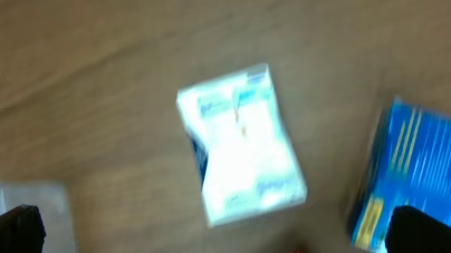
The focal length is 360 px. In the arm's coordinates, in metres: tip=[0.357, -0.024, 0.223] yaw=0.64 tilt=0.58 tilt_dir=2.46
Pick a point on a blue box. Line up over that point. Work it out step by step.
Blue box: at (434, 155)
Spot straight below the gripper: (250, 170)
Offset right in the picture: about 0.138 m
Offset up in the picture: about 0.013 m
Picture right, in the arm's axes = (cos(yaw), sin(yaw)) = (cos(0.64), sin(0.64)) = (0.802, 0.597)
Picture up, in the arm's axes = (-sin(yaw), cos(yaw)) = (-0.597, 0.802)
Move = offset right * picture right + offset up * picture up = 0.138 * (0.802, 0.597) + 0.013 * (-0.597, 0.802) = (0.103, 0.093) m
New position = tip + move = (0.357, -0.024) + (0.103, 0.093) = (0.460, 0.069) m
Length of the move = sqrt(0.103^2 + 0.093^2) = 0.139 m
Already lined up (within 0.02 m)? 0.139 >= 0.02, so no
